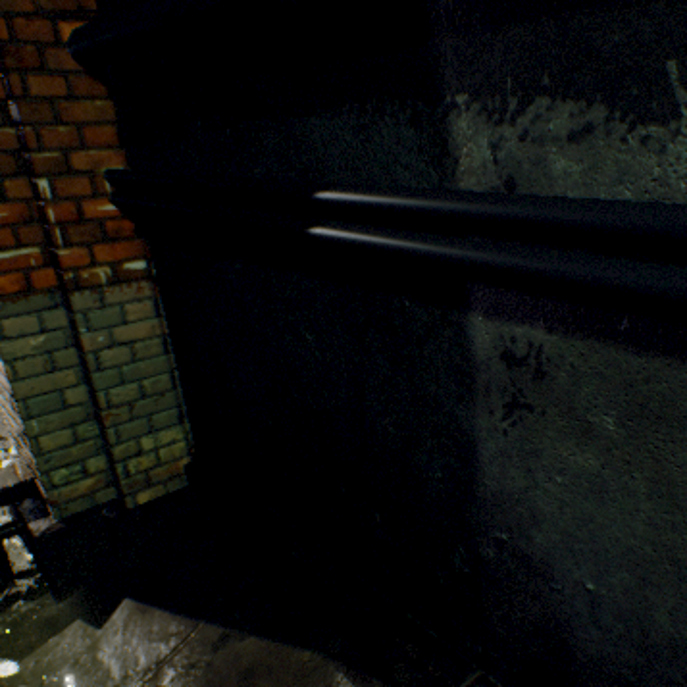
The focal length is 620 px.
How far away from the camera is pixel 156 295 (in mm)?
3101

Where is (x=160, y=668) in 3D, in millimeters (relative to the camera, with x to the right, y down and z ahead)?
(-743, 1362, 2610)

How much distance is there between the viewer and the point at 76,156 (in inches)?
110

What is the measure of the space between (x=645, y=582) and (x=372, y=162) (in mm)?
1199

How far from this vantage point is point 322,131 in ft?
5.77

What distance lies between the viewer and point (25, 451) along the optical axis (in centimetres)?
332

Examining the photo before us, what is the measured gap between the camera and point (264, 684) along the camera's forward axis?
232 cm

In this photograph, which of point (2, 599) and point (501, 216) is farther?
point (2, 599)

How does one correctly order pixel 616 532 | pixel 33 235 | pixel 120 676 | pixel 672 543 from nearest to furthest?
1. pixel 672 543
2. pixel 616 532
3. pixel 120 676
4. pixel 33 235

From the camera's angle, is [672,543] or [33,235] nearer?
[672,543]

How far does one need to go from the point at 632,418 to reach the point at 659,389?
9 cm

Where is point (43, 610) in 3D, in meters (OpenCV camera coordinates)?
(-1.44, 1.32, 3.18)

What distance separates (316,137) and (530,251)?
0.87 meters

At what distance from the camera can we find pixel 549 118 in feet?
3.78

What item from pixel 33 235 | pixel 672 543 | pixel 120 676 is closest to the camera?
pixel 672 543

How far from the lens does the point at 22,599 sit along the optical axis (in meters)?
3.30

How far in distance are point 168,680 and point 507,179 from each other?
7.80ft

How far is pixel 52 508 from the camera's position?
318cm

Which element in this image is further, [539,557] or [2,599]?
[2,599]

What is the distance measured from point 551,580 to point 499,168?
1003 mm

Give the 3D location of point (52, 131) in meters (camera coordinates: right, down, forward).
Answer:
(-1.12, -0.82, 2.74)

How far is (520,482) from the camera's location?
4.82ft

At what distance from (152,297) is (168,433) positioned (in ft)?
2.28
